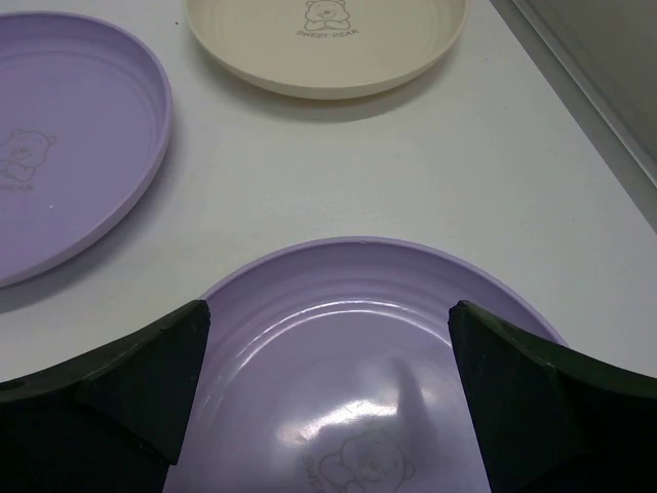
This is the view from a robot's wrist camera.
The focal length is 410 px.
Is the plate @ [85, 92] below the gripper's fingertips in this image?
no
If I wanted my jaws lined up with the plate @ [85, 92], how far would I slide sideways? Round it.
6 inches left
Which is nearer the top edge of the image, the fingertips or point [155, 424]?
the fingertips
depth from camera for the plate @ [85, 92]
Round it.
10 inches
